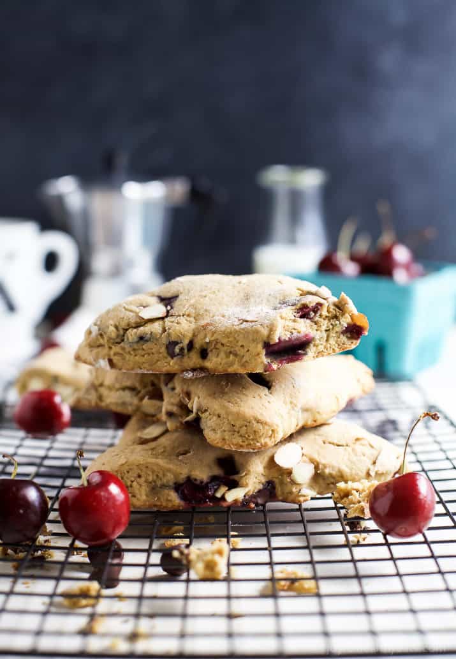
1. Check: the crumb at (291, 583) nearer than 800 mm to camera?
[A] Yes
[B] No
[A] Yes
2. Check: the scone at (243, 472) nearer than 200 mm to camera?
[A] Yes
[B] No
[B] No
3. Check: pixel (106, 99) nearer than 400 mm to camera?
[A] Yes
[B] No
[B] No
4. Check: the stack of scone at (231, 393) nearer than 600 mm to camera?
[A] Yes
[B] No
[A] Yes
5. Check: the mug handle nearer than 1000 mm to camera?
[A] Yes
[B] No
[A] Yes
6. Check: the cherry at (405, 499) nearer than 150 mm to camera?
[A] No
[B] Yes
[A] No
